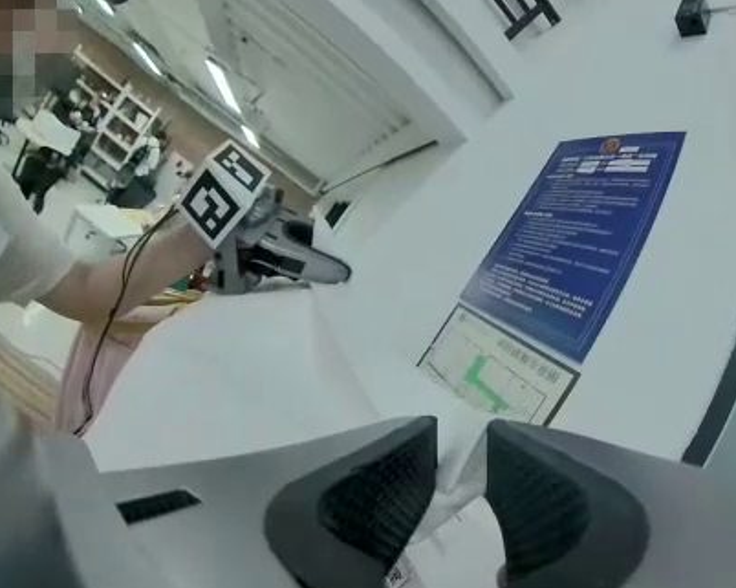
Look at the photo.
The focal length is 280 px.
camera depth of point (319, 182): 593 cm
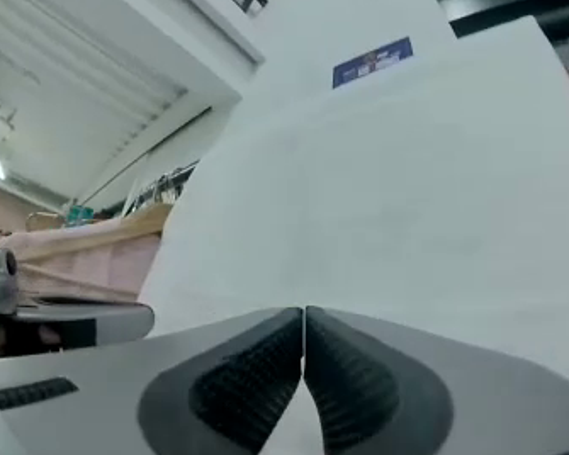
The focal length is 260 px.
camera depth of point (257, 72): 128 cm
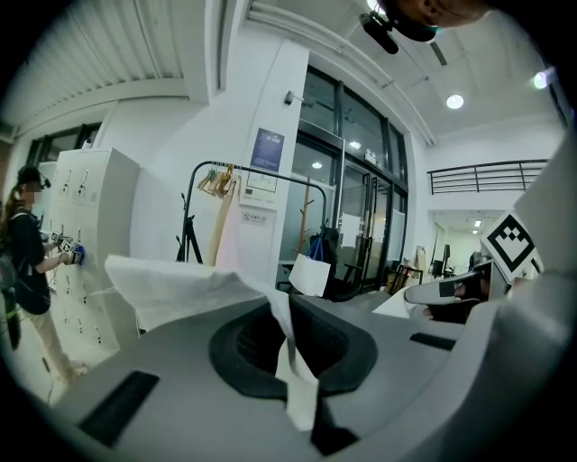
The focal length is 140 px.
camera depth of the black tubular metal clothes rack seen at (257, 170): 94 cm
